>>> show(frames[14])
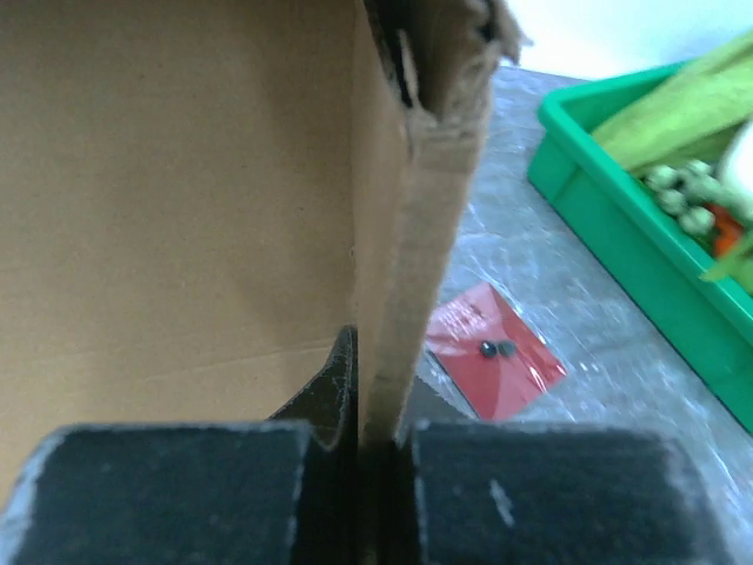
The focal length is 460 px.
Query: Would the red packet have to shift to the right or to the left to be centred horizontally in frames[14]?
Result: left
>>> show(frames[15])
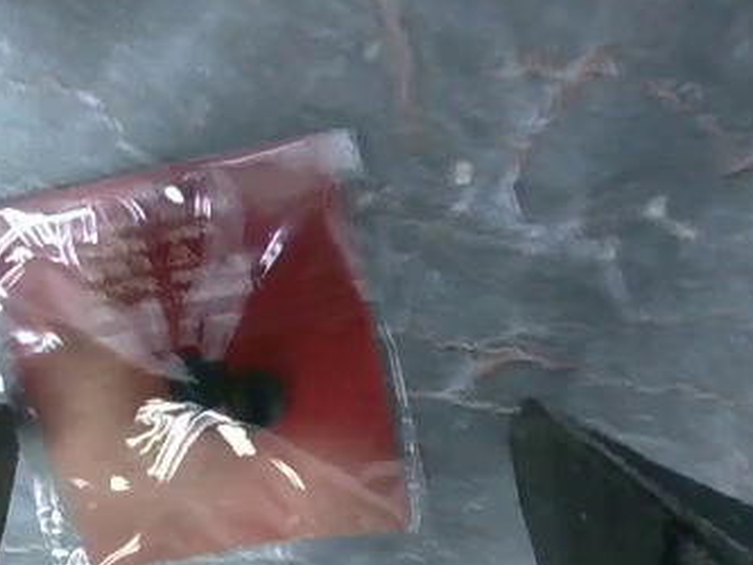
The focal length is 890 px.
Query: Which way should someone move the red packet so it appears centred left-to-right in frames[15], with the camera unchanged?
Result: right
